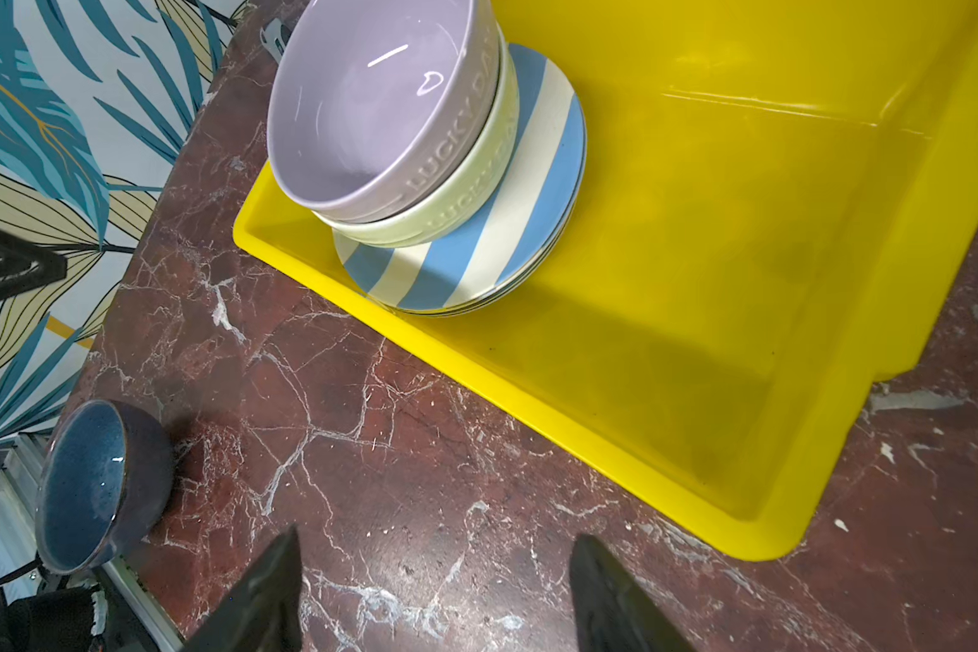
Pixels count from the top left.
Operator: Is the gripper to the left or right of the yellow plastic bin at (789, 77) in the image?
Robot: Left
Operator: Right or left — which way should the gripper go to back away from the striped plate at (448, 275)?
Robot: Left
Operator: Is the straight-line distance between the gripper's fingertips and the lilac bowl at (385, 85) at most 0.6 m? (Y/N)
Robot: Y
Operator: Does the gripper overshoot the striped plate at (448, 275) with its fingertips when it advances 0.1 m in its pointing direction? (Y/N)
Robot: N
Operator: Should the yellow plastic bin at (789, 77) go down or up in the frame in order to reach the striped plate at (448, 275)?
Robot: Down
